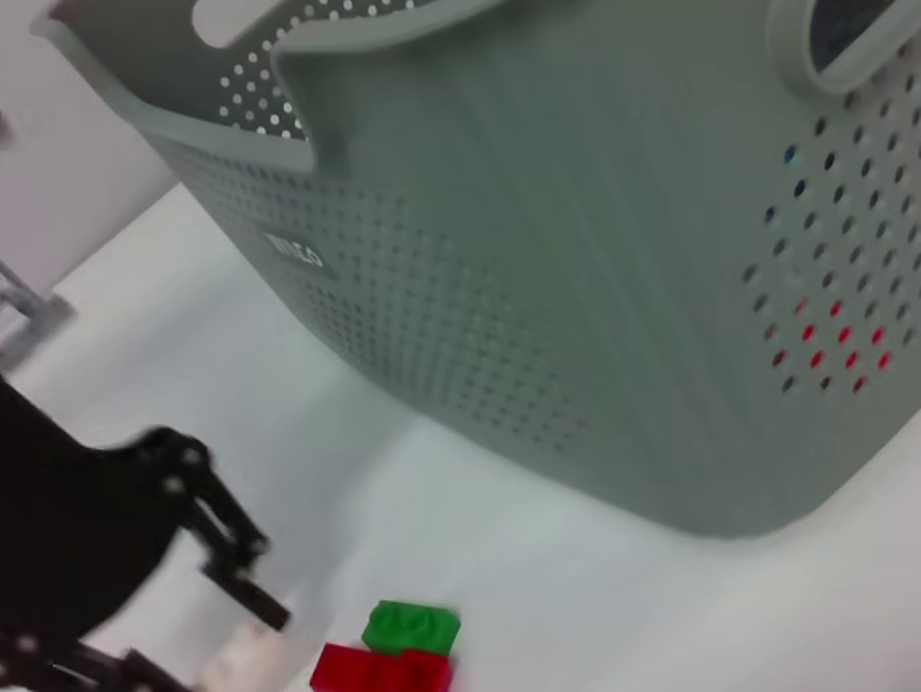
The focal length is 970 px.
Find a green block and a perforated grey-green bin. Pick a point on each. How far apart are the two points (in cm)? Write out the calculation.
Green block: pixel (397, 626), depth ~ 33.6 cm
Perforated grey-green bin: pixel (576, 198), depth ~ 21.0 cm
Gap in the image plane ~ 13.9 cm
Depth gap = 33.6 - 21.0 = 12.6 cm
Total distance = sqrt(gap in the image plane**2 + depth gap**2) = sqrt(13.9**2 + 12.6**2) = 18.8 cm
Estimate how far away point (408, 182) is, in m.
0.239
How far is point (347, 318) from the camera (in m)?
0.378
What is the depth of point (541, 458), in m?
0.336
